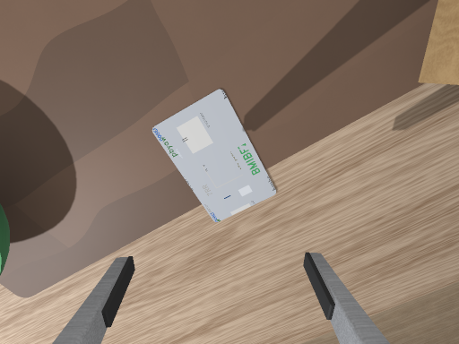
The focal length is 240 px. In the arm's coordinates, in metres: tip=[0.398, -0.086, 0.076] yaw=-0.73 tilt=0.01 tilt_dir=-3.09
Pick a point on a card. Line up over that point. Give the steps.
Card: pixel (215, 156)
Spot straight below the gripper: (220, 198)
Error right in the image ~ -0.003 m
Error up in the image ~ 0.033 m
Image right, in the arm's axes = (cos(yaw), sin(yaw)) = (cos(-0.73), sin(-0.73)) = (0.745, -0.667)
Image up, in the arm's axes = (-sin(yaw), cos(yaw)) = (0.667, 0.745)
Move = error right * image right + error up * image up = -0.003 * (0.745, -0.667) + 0.033 * (0.667, 0.745) = (0.020, 0.027) m
Goal = tip + move = (0.398, -0.086) + (0.020, 0.027) = (0.418, -0.059) m
Length of the move = sqrt(0.020**2 + 0.027**2) = 0.034 m
Already lined up (within 0.02 m)? 0.034 >= 0.02, so no
